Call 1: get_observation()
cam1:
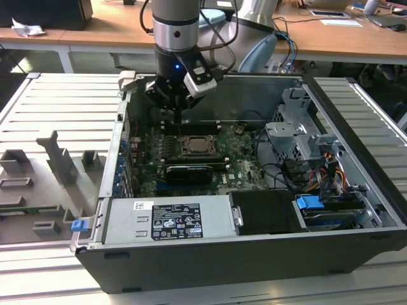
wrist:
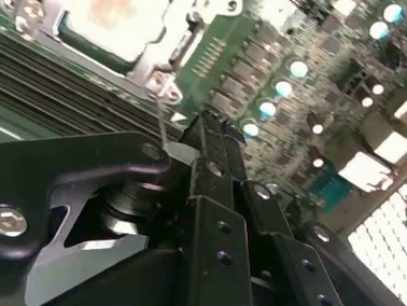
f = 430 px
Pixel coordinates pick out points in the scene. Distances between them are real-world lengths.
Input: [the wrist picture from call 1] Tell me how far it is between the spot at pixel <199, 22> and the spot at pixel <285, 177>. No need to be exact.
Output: Approximately 4 inches.
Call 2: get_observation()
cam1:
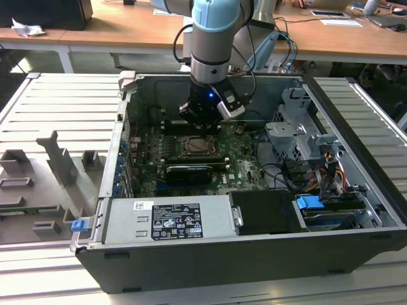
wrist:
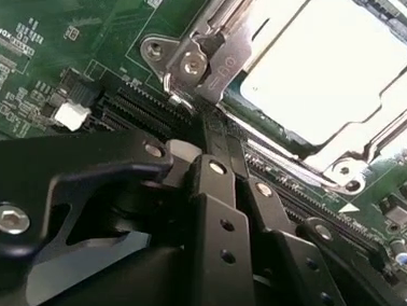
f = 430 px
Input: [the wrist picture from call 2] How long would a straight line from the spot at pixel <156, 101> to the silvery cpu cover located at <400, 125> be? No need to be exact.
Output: Approximately 3 inches.
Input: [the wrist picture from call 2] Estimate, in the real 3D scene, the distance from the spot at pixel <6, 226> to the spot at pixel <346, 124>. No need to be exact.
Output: Approximately 5 inches.
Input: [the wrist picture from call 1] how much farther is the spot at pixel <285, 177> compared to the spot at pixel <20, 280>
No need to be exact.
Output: Approximately 8 inches.
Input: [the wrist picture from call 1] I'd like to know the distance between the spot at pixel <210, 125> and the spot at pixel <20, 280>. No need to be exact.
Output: Approximately 4 inches.
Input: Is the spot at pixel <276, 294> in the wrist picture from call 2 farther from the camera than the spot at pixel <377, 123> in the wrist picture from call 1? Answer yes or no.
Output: No.
